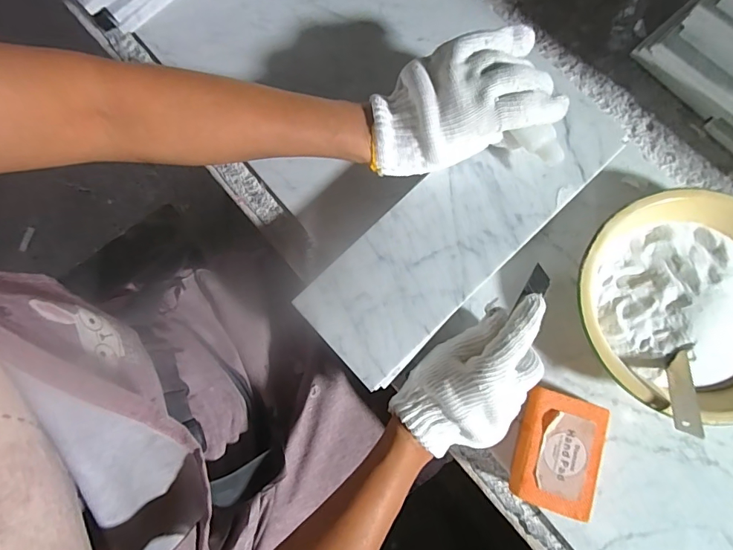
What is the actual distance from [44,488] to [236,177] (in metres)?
0.342

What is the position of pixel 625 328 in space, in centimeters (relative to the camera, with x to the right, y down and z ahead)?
(23.0, 4.7, 37.6)

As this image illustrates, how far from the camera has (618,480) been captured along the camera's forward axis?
14.83 inches

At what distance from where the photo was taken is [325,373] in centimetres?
49.0

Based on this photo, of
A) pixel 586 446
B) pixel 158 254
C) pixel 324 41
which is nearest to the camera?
pixel 586 446

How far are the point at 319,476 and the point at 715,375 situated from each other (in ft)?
1.233

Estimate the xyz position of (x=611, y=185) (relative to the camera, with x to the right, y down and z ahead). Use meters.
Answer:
(0.244, -0.089, 0.422)

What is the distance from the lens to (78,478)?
205 mm

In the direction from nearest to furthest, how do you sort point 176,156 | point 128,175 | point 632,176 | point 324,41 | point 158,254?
1. point 176,156
2. point 632,176
3. point 324,41
4. point 158,254
5. point 128,175

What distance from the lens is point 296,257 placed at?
1.447 ft

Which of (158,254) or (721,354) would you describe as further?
(158,254)

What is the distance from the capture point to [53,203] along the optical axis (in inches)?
50.88

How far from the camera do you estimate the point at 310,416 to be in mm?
465

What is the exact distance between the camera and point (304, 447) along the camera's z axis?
17.68 inches

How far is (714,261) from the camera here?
0.379 metres

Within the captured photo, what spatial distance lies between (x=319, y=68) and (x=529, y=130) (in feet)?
0.854

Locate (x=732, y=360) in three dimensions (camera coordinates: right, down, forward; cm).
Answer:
(31.5, 7.3, 36.5)

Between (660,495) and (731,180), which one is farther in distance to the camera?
(731,180)

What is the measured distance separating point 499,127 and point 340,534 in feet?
1.070

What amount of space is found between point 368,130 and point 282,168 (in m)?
0.132

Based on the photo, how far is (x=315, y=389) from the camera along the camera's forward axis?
47.9cm

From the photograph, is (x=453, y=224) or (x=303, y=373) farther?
(x=303, y=373)

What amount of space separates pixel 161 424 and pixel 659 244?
426mm
